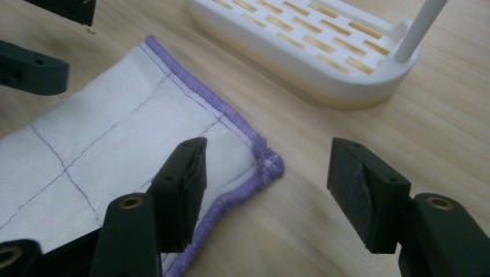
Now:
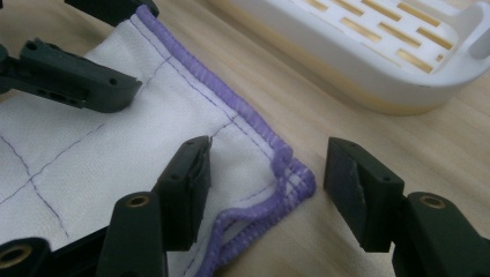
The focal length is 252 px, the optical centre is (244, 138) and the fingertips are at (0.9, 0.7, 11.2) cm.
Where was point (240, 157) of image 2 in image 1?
[226, 146]
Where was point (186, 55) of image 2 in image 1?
[182, 72]
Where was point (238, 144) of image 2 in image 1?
[224, 137]
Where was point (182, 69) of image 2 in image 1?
[179, 83]
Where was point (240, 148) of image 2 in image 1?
[226, 139]
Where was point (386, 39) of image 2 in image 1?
[339, 51]
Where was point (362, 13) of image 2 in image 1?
[320, 31]
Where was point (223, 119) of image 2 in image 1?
[212, 119]
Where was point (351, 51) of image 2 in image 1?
[309, 63]
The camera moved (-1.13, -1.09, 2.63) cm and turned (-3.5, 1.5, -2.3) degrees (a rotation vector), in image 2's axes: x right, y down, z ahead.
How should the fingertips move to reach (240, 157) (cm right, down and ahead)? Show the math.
Match in image 1: (226, 146)
Lens distortion: small
Corrected for the turn = (226, 146) rotated by (3.5, -1.5, 2.3) degrees = (219, 130)
Shift in y = 130 - 157 = -27 px
Pixels from centre = 130 - 138 = -8 px
Depth = (focal length · move down - pixels from centre · move ahead) / shift = (252 · (-1.09) - (-8) · 2.63) / (-27) = (-274.68 - (-21.04)) / (-27) = -253.64 / (-27) = 9.4 cm
Right of the camera = (x - centre x) · depth / focal length = (240 - 244) · 9.4 / 252 = -0.1 cm
Down from the camera = (y - centre y) · depth / focal length = (157 - 138) · 9.4 / 252 = 0.7 cm
From the fingertips = (right, down, depth) - fingertips = (-0.1, 0.7, 9.4) - (0.9, 0.7, 11.2) = (-1.0, 0.0, -1.8) cm
Is that point where the fingertips would close? yes
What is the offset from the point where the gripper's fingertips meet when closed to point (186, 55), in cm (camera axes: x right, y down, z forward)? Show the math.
Match in image 1: (182, 72)
Lens distortion: small
Corrected for the turn = (182, 72) rotated by (3.5, -1.5, 2.3) degrees = (177, 52)
Shift in x = 177 - 186 = -9 px, too small to triangulate
Estimated depth ≈ 11.1 cm
Right of the camera = (x - centre x) · depth / focal length = (186 - 244) · 11.1 / 252 = -2.6 cm
Down from the camera = (y - centre y) · depth / focal length = (55 - 138) · 11.1 / 252 = -3.7 cm
From the fingertips = (right, down, depth) - fingertips = (-2.6, -3.7, 11.1) - (0.9, 0.7, 11.2) = (-3.5, -4.4, -0.1) cm
Is that point where the fingertips would close? no
